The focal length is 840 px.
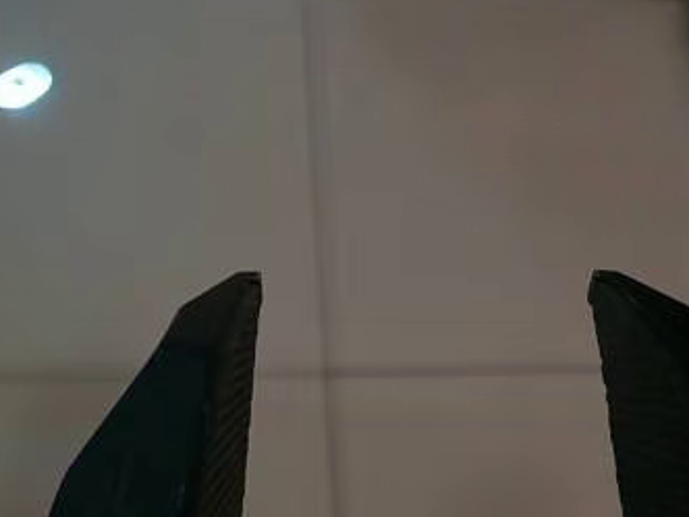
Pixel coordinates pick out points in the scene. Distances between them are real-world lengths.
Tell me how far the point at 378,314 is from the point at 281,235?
0.127m

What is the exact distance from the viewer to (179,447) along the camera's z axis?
2.87 inches

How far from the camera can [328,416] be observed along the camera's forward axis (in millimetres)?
786

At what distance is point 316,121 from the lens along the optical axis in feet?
3.065

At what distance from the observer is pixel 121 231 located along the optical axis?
0.843 m

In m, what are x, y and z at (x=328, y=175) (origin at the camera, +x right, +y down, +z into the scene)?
(-0.017, -0.089, 0.900)

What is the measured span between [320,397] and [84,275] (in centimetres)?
25.9

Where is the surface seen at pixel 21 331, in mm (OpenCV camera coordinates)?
(-307, 68, 807)

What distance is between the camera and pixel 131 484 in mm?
69

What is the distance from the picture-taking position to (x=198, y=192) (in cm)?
86.9

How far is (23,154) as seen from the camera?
869 mm

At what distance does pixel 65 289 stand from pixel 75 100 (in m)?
0.219

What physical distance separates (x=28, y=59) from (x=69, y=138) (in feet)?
0.392

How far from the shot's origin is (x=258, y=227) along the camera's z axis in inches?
33.88

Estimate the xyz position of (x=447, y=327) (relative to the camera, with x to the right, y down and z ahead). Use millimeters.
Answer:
(100, 66, 836)

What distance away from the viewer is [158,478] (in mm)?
70
